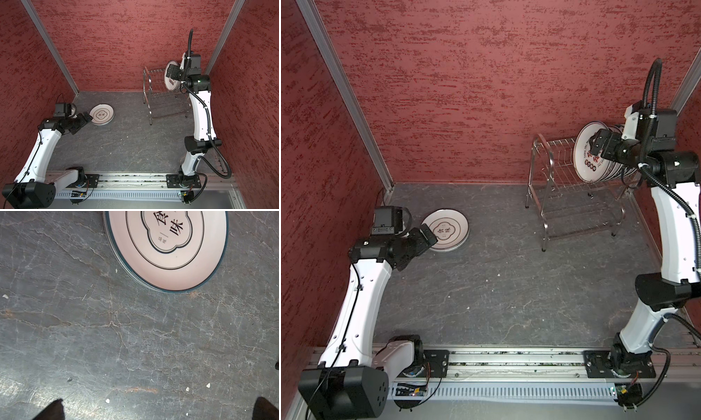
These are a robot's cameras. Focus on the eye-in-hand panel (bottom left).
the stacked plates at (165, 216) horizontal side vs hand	right
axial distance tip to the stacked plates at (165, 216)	10.2 in
